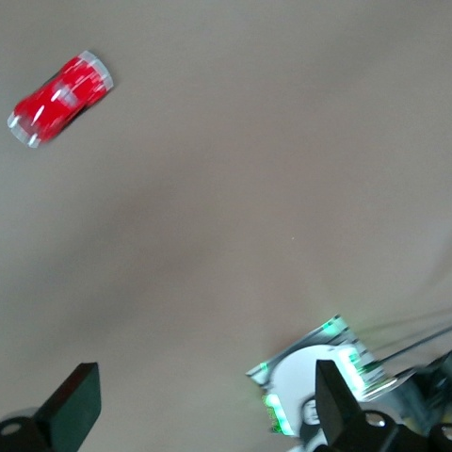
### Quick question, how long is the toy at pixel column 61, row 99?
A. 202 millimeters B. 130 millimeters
B.

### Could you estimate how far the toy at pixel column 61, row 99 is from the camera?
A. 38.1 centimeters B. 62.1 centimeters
A.

